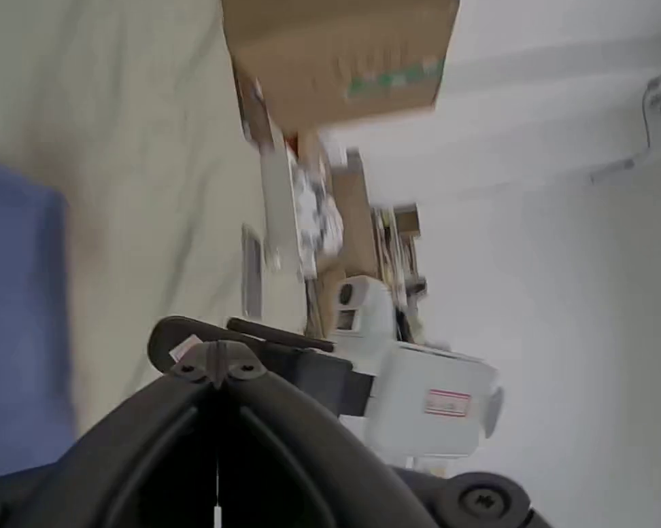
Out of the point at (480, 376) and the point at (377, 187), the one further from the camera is the point at (377, 187).
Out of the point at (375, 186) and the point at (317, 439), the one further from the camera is the point at (375, 186).
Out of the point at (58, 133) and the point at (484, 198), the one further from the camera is the point at (484, 198).
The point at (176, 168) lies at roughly 43.8 cm from the camera.
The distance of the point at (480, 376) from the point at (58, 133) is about 35.3 cm.
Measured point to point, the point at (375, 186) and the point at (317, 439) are 292.3 cm apart.
